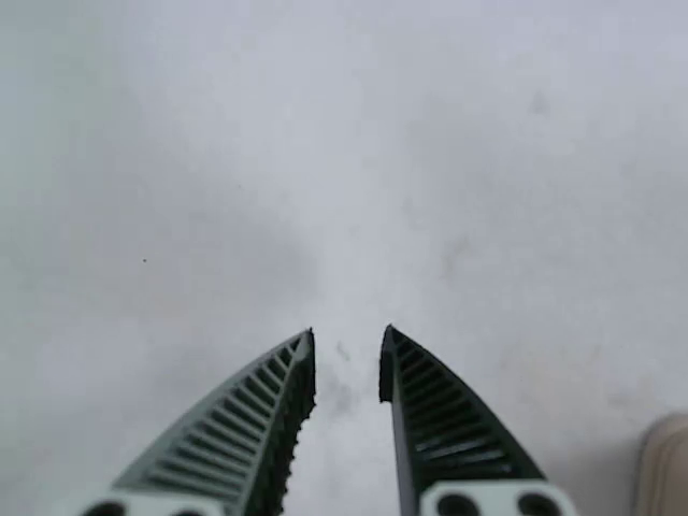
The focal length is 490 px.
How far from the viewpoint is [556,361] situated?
17.5 centimetres

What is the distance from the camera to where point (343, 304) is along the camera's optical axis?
0.556ft

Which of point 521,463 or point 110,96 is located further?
point 110,96

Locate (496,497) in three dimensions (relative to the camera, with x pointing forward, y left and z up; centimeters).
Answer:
(7.8, -2.6, -3.9)

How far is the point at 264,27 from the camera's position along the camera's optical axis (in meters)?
0.168

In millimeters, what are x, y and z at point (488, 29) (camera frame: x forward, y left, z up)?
(174, -55, 79)

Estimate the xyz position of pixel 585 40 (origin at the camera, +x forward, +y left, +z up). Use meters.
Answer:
(0.176, -0.091, 0.076)

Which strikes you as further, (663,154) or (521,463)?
(663,154)

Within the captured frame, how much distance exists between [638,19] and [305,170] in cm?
13.3

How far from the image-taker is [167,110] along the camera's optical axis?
166 millimetres

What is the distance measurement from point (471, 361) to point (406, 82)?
10.1 centimetres

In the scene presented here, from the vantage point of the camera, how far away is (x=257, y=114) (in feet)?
0.551

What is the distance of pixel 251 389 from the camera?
10.6 centimetres

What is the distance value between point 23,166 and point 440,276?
0.478ft

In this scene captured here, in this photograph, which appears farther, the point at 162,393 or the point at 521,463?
the point at 162,393

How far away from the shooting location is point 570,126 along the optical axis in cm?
17.6

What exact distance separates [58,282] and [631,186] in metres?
0.202

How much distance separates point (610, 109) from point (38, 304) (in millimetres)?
210

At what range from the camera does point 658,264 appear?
0.178 metres

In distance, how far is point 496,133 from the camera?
0.174 metres

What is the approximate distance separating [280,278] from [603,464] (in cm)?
13.3
